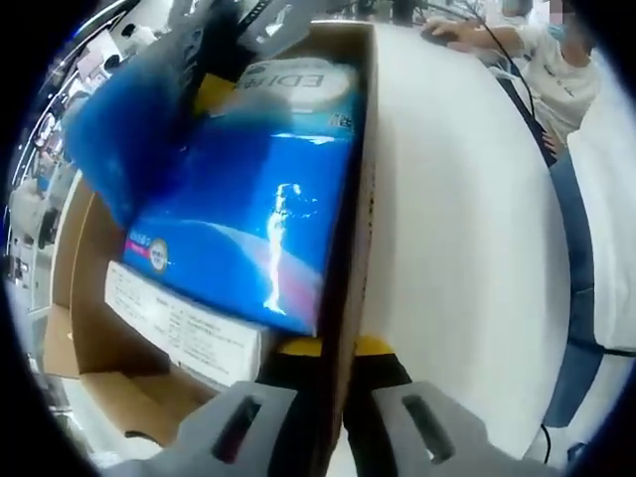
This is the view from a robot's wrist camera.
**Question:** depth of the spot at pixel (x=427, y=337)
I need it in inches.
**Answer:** 4.6 in

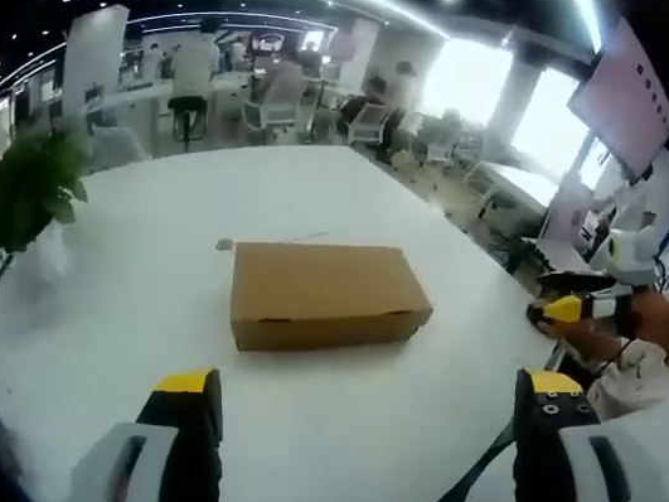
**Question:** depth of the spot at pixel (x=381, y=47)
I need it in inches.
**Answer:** 151.3 in

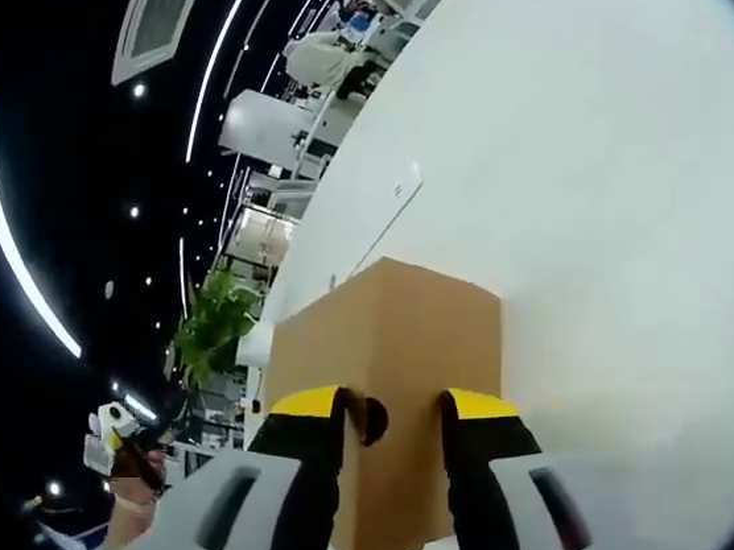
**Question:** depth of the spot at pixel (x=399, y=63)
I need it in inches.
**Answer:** 24.7 in

